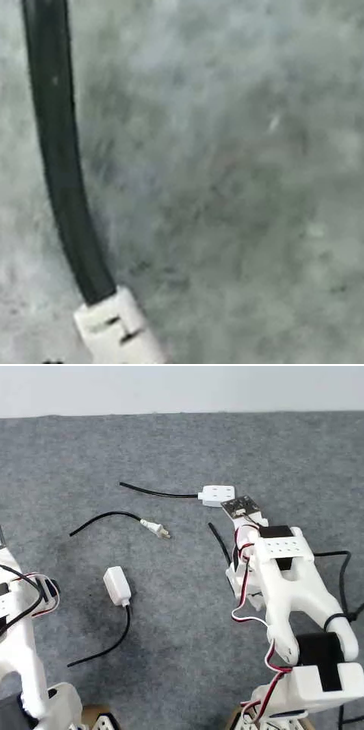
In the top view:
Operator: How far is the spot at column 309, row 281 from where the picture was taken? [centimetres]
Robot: 12.8 cm
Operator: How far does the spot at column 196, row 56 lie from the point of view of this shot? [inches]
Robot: 4.6 in
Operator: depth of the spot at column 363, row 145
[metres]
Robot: 0.121 m
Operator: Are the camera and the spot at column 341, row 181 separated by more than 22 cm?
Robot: no
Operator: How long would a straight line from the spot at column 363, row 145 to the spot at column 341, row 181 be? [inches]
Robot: 0.2 in
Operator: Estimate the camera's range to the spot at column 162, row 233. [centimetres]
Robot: 12.5 cm
